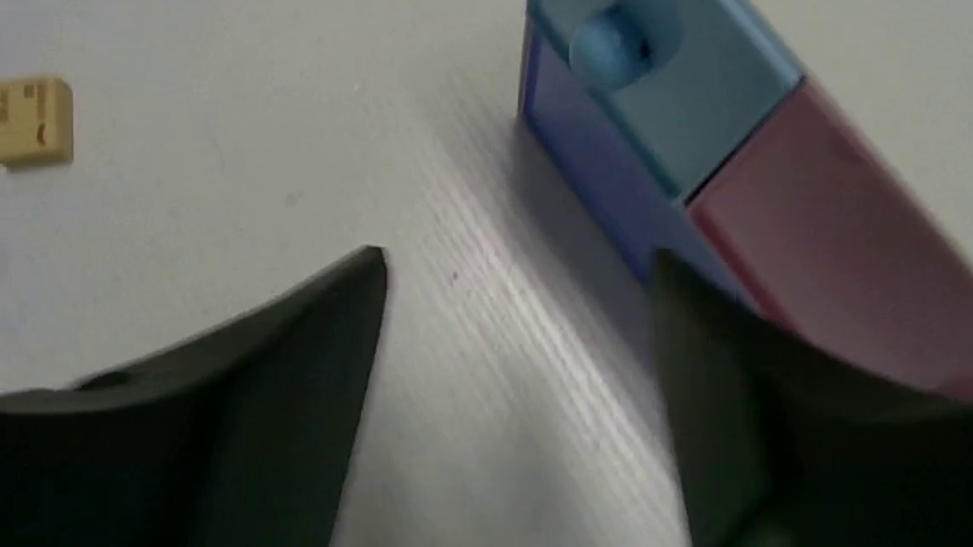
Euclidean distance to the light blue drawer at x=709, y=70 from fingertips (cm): 6
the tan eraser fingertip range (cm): 22
